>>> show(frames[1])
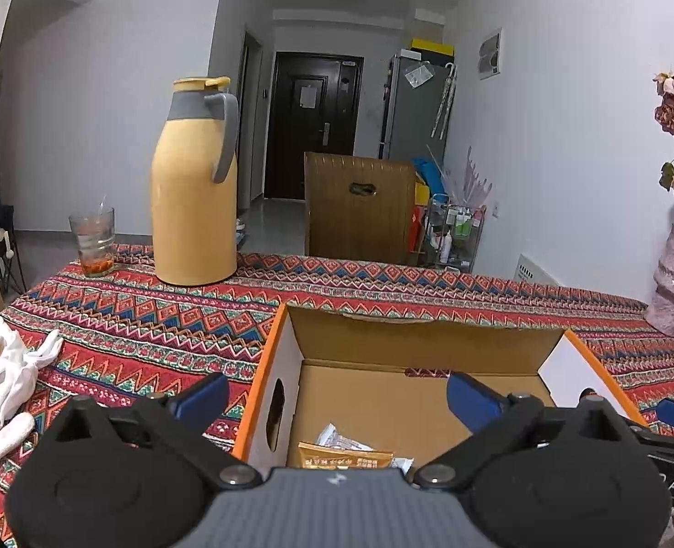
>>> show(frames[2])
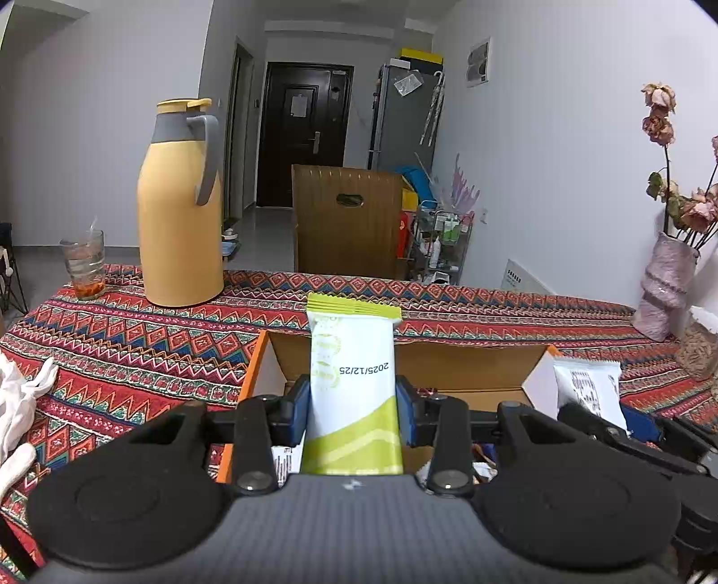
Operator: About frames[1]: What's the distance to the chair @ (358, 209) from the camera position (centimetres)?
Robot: Close to 111.1 cm.
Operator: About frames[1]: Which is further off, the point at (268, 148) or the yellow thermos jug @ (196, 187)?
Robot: I think the point at (268, 148).
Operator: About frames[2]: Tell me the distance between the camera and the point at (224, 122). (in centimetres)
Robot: The depth is 280.9 cm.
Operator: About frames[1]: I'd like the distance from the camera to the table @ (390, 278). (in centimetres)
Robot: Approximately 58.3 cm.
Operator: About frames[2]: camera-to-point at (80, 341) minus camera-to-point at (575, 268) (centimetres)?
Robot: -69.5 cm, approximately.
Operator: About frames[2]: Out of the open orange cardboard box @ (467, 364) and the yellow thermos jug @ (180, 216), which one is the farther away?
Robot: I'd go with the yellow thermos jug.
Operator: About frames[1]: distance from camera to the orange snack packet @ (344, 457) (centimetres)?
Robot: The camera is 20.2 cm from the orange snack packet @ (344, 457).
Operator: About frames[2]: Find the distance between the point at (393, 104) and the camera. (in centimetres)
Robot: The point at (393, 104) sits about 255.6 cm away.
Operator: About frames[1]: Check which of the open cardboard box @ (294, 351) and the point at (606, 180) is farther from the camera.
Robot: The point at (606, 180), it's more distant.
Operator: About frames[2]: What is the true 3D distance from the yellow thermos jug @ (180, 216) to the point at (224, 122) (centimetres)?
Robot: The distance is about 308.3 cm.
